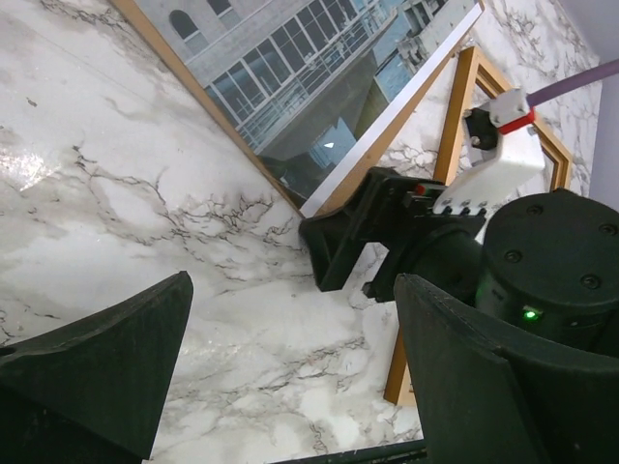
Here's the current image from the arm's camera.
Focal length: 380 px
[request] How much farther than the surface at (458, 188) is the surface at (291, 60) from the camera? Roughly is fine.
[reply] About 9 cm further away.
[request] How much farther than the surface at (126, 51) is the surface at (464, 96) from the camera? Roughly is fine.
[reply] About 20 cm further away.
[request] How much farther than the surface at (500, 264) is the surface at (198, 419) from the camera? Roughly is fine.
[reply] About 14 cm further away.
[request] distance from camera to the surface at (135, 379)? Roughly is fine.
[reply] I'd say 10 cm.
